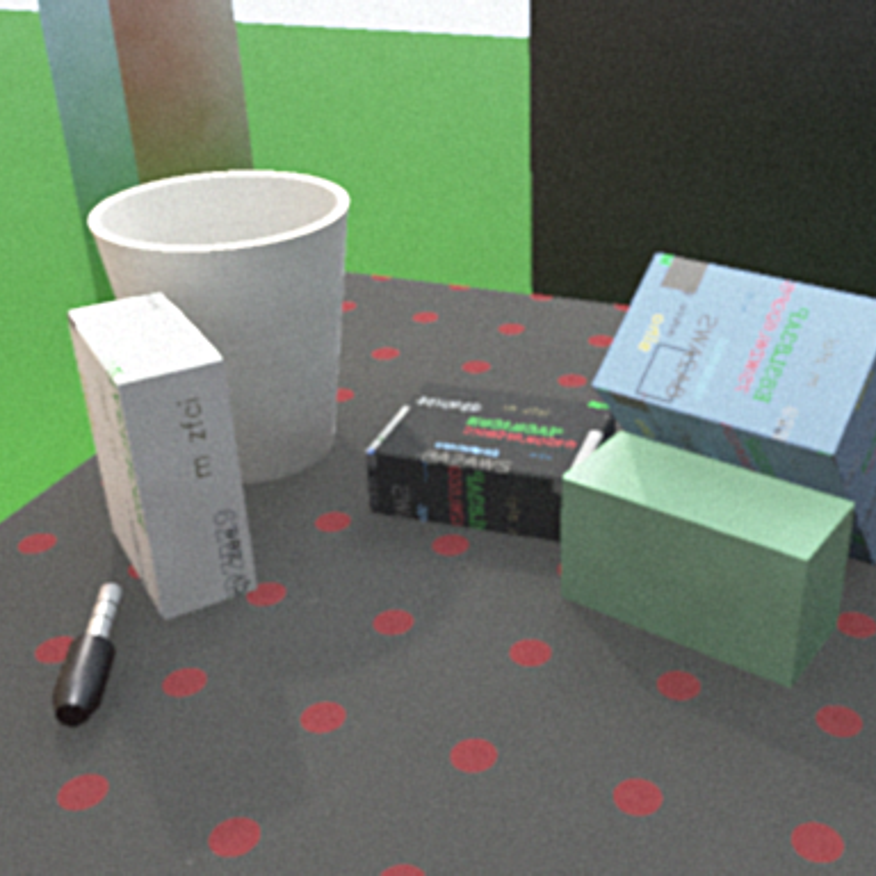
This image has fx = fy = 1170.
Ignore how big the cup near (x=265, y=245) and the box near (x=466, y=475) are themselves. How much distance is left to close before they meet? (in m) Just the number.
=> 0.030
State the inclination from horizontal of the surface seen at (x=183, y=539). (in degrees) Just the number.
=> 90
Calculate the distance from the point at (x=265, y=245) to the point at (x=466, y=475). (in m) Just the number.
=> 0.101
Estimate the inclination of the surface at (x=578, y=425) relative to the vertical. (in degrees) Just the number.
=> 90
